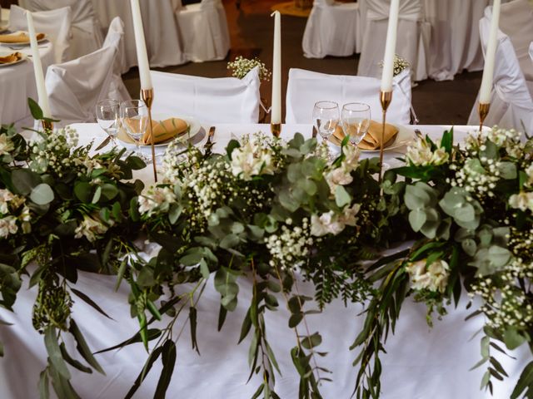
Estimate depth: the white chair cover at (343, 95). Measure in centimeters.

approx. 303 cm

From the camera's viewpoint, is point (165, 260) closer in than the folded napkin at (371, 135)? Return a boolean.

true

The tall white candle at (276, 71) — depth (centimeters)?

approx. 208 cm

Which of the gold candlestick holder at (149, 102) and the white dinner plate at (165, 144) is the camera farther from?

the white dinner plate

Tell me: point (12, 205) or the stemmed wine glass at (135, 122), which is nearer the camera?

point (12, 205)

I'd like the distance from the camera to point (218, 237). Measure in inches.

approx. 71 in

